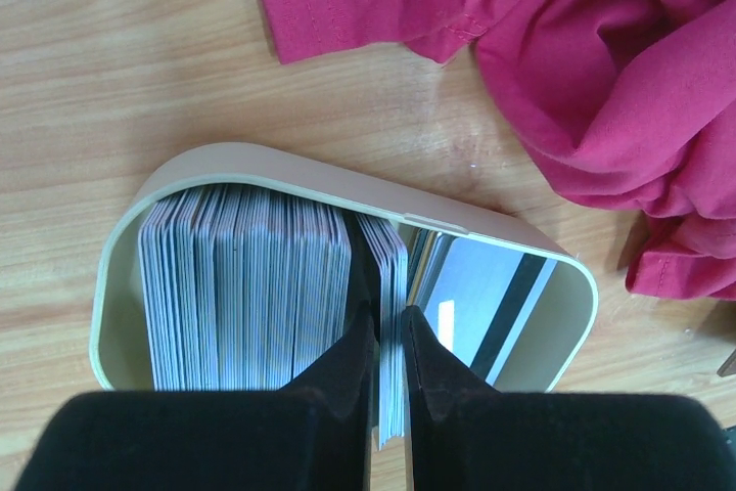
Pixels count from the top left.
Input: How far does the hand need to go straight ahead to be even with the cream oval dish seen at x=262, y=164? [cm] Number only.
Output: 2.6
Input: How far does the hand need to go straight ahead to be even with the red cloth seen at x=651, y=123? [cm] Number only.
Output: 2.9
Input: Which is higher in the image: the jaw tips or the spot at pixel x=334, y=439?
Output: the jaw tips
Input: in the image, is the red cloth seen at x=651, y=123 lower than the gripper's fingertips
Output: no
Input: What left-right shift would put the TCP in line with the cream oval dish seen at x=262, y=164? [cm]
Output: 4.2 to the left
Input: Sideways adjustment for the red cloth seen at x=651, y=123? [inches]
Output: 2.9 to the right
